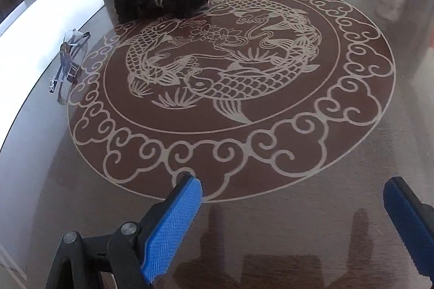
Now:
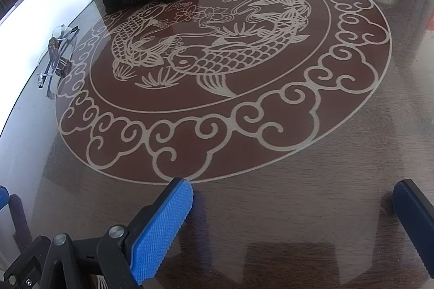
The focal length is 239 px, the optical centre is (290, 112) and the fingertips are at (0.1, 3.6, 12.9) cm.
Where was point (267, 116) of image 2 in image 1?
[280, 144]
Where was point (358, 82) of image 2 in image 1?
[363, 114]
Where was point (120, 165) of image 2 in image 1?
[139, 181]
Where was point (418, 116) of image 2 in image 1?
[416, 147]
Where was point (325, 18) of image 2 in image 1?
[334, 48]
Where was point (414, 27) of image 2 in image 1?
[416, 54]
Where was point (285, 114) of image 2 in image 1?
[296, 143]
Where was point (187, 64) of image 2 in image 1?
[203, 86]
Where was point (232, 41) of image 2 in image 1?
[246, 66]
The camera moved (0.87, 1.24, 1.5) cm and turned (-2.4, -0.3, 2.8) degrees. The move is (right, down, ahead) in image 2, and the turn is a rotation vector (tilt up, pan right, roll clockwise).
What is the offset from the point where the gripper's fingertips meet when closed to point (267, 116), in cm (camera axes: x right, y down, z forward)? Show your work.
Match in image 1: (280, 144)
Lens distortion: small
With the camera's turn undone = (280, 144) rotated by (2.4, 0.3, -2.8) degrees = (283, 134)
Parallax in y = 134 - 116 = 18 px
Pixels from centre = 134 - 112 = 22 px
Depth = (focal length * move down - pixels from centre * move ahead) / parallax = (239 * 1.24 - 22 * 1.5) / 18 = (296.36 - 33) / 18 = 263.36 / 18 = 14.6 cm
Right of the camera = (x - centre x) * depth / focal length = (267 - 290) * 14.6 / 239 = -1.4 cm
Down from the camera = (y - centre y) * depth / focal length = (116 - 112) * 14.6 / 239 = 0.2 cm
From the fingertips = (right, down, depth) - fingertips = (-1.4, 0.2, 14.6) - (0.1, 3.6, 12.9) = (-1.5, -3.4, 1.7) cm
Would the fingertips close on that exact spot? no
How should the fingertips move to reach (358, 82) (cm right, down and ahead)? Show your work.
Match in image 1: (363, 114)
Lens distortion: too large to triangulate
Estimated depth ~ 15.9 cm
Right of the camera ~ 4.7 cm
Down from the camera ~ -2.1 cm
From the fingertips = (right, down, depth) - fingertips = (4.7, -2.1, 15.9) - (0.1, 3.6, 12.9) = (4.6, -5.7, 3.0) cm
Would the fingertips close on that exact spot? no
